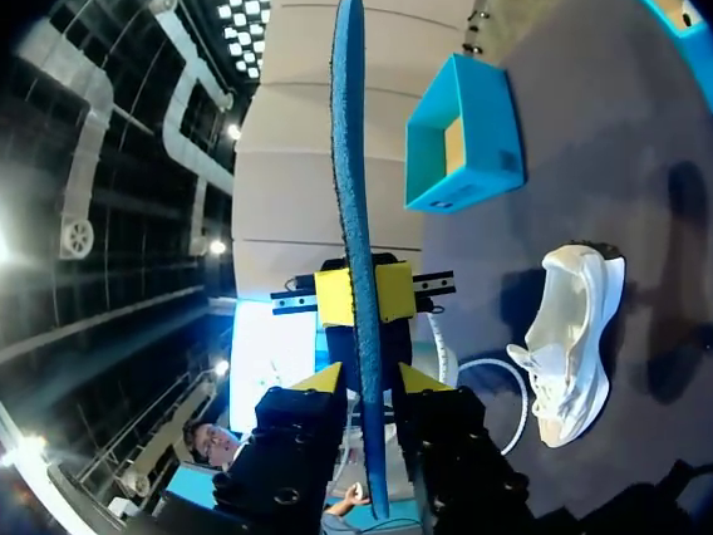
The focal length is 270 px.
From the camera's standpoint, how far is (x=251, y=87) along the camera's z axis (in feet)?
15.815

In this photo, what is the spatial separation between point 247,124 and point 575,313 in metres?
2.197

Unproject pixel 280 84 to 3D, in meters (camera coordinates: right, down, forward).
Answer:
(-0.686, -1.586, 1.842)

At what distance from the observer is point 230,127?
5.242 metres

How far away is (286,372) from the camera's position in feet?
5.914

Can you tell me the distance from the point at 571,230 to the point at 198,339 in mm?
6869

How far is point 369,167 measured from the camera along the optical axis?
72.53 inches

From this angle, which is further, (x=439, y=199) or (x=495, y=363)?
(x=439, y=199)

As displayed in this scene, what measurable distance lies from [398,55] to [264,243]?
197.2 cm

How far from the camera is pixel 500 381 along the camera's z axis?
0.463 metres

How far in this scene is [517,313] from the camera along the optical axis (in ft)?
1.440

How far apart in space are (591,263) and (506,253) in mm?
280

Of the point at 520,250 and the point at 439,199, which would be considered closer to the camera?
the point at 520,250

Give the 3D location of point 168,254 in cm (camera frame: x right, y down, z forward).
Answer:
(-398.1, -27.5, 457.7)

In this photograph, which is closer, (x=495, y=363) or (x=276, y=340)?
(x=495, y=363)

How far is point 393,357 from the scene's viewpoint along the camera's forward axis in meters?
0.204

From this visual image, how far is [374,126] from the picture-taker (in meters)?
1.861
